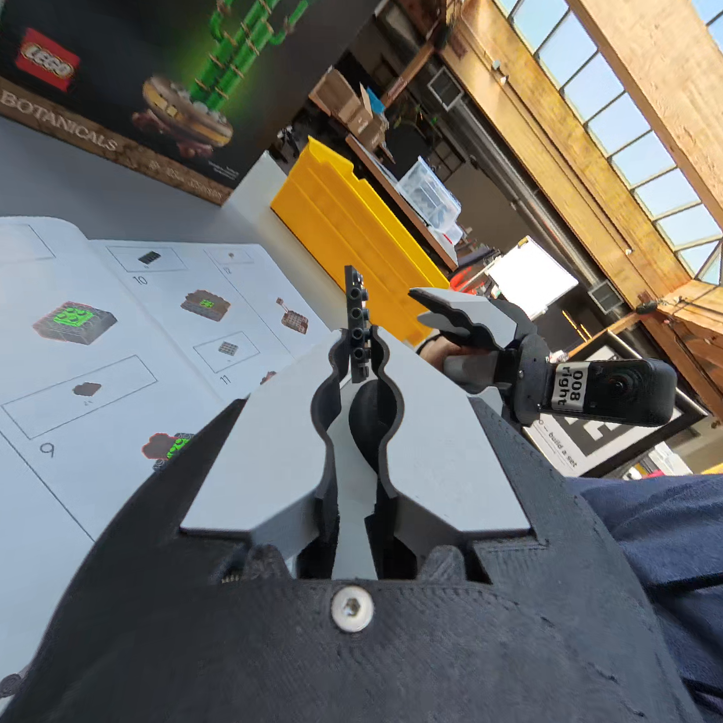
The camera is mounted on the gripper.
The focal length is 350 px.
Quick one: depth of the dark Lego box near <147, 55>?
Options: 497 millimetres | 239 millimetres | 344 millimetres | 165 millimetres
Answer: 239 millimetres
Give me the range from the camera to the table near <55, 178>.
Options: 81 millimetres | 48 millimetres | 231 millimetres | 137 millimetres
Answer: 231 millimetres
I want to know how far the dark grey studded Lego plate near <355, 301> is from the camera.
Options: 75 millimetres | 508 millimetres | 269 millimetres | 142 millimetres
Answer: 142 millimetres
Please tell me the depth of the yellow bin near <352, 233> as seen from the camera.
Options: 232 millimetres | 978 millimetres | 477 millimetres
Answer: 477 millimetres
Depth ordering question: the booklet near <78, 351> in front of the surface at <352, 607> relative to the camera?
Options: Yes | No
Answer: No
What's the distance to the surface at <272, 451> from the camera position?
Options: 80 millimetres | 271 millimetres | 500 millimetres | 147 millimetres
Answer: 80 millimetres
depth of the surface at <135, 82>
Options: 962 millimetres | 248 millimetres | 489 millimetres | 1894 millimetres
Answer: 248 millimetres
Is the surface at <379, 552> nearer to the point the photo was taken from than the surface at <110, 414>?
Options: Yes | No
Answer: No
